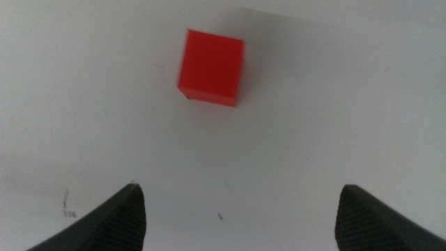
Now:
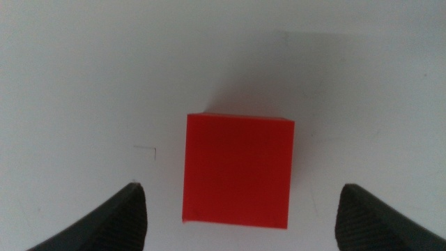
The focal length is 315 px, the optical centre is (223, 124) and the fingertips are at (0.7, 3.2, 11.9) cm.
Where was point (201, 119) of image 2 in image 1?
[197, 33]
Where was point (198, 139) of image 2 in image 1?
[193, 44]
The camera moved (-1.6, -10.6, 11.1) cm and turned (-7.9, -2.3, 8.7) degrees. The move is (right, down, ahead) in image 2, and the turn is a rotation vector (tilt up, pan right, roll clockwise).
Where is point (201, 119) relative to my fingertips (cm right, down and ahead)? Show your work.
In image 1: (197, 33)
Lens distortion: small
Without the rotation = (197, 33) rotated by (7.9, 2.3, -8.7) degrees = (191, -11)
Parallax in y = -11 − 119 = -130 px
Pixels from centre = -11 − 124 = -135 px
Depth = (focal length × move down − pixels from centre × move ahead) ÷ parallax = (315 × (-10.6) − (-135) × 11.1) ÷ (-130) = (-3339 − (-1498.5)) ÷ (-130) = -1840.5 ÷ (-130) = 14.2 cm
Right of the camera = (x − centre x) × depth ÷ focal length = (201 − 223) × 14.2 ÷ 315 = -1.0 cm
Down from the camera = (y − centre y) × depth ÷ focal length = (119 − 124) × 14.2 ÷ 315 = -0.2 cm
From the fingertips = (right, down, depth) − fingertips = (-1.0, -0.2, 14.2) − (0.7, 3.2, 11.9) = (-1.7, -3.4, 2.3) cm
Is that point where the fingertips would close? no
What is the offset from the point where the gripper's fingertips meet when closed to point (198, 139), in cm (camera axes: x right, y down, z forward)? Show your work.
In image 1: (193, 44)
Lens distortion: small
Without the rotation = (193, 44) rotated by (7.9, 2.3, -8.7) degrees = (189, 1)
Parallax in y = 1 − 139 = -138 px
Pixels from centre = 1 − 124 = -123 px
Depth = (focal length × move down − pixels from centre × move ahead) ÷ parallax = (315 × (-10.6) − (-123) × 11.1) ÷ (-138) = (-3339 − (-1365.3)) ÷ (-138) = -1973.7 ÷ (-138) = 14.3 cm
Right of the camera = (x − centre x) × depth ÷ focal length = (198 − 223) × 14.3 ÷ 315 = -1.1 cm
Down from the camera = (y − centre y) × depth ÷ focal length = (139 − 124) × 14.3 ÷ 315 = 0.7 cm
From the fingertips = (right, down, depth) − fingertips = (-1.1, 0.7, 14.3) − (0.7, 3.2, 11.9) = (-1.8, -2.5, 2.4) cm
Is that point where the fingertips would close? no
